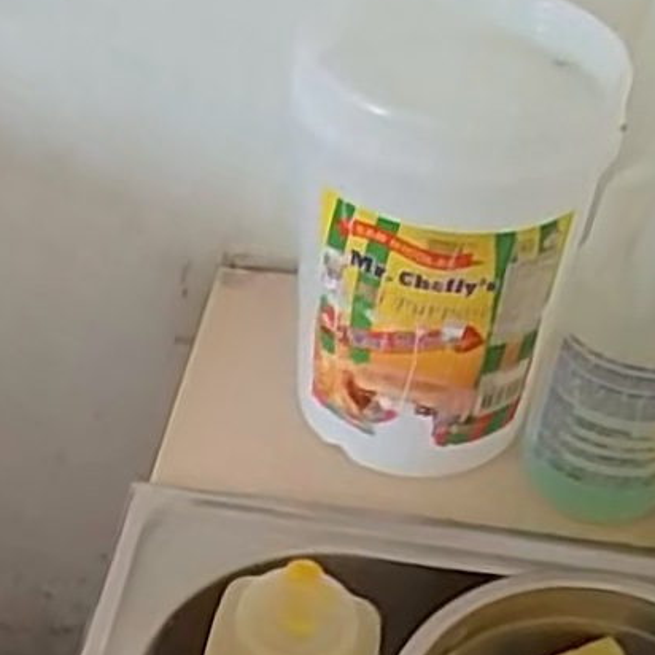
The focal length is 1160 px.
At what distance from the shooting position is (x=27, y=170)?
80.5 cm

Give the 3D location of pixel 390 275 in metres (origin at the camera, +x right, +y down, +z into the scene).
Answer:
(0.030, -0.024, 0.573)

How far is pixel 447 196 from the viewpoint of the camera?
1.754ft

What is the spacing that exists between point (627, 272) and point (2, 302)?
0.48m

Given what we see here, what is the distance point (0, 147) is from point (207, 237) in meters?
0.15

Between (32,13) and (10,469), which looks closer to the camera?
(32,13)

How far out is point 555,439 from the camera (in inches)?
24.42

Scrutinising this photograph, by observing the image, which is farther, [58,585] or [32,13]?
[58,585]

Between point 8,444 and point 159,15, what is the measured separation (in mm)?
407

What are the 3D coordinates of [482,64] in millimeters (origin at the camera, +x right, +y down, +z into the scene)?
(80, -135, 631)

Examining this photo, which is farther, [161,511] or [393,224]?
[161,511]

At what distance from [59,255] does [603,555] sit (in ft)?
1.45

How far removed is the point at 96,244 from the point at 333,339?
27.3 centimetres

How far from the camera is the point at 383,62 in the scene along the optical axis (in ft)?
2.10

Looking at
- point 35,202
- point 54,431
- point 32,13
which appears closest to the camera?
point 32,13

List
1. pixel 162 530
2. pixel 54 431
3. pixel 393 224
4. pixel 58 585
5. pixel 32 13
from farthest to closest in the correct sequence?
pixel 58 585
pixel 54 431
pixel 32 13
pixel 162 530
pixel 393 224

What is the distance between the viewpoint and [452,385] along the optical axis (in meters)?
0.61

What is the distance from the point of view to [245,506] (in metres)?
0.63

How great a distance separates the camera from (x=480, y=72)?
2.077 ft

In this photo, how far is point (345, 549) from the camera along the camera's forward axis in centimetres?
62.4

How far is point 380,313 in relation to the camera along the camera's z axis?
588 millimetres

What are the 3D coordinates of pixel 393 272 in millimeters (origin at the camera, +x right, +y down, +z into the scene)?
(32, -25, 570)

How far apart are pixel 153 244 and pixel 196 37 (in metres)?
0.17
